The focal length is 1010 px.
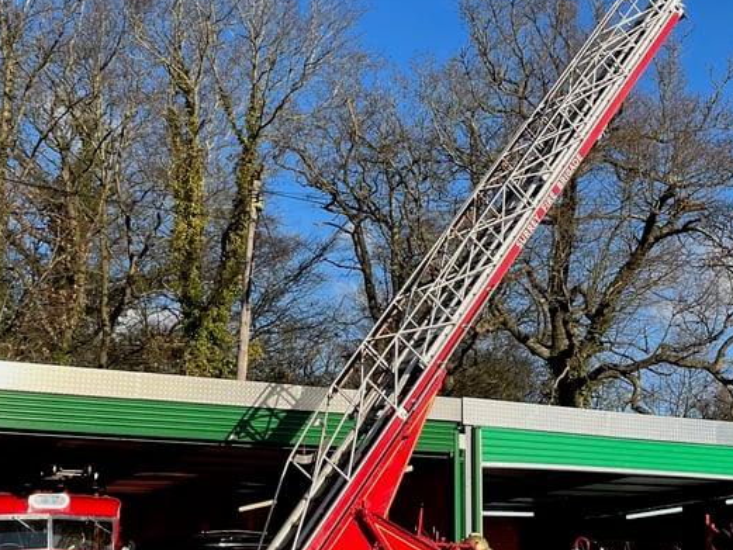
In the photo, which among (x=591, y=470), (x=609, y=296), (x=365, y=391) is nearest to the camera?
(x=365, y=391)

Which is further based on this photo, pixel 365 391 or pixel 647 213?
pixel 647 213

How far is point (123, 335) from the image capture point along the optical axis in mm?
31131

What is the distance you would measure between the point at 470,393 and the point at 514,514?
7.99 meters

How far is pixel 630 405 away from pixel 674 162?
7620mm

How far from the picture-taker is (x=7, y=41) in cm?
2829

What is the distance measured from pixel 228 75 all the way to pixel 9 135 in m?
7.53

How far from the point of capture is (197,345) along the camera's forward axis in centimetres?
2831

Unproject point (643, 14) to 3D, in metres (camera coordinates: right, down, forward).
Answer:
(4.01, -3.77, 14.78)

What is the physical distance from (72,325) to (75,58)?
887cm

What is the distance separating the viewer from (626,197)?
29.6 metres

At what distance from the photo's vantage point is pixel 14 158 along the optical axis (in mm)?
27972

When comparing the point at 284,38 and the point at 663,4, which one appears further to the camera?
the point at 284,38

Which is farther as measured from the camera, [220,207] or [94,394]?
[220,207]

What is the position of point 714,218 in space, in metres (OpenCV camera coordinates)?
(9.99, -1.62, 29.45)

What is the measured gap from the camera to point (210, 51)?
31.9 meters

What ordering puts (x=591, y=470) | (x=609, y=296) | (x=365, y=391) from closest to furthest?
(x=365, y=391) < (x=591, y=470) < (x=609, y=296)

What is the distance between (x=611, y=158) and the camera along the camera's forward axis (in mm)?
29369

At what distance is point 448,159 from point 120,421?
62.6 feet

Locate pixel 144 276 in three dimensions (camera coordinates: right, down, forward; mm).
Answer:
(-6758, 43, 30561)

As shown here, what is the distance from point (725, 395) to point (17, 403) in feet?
113

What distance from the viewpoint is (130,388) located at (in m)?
13.6

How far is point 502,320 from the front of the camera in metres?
29.6
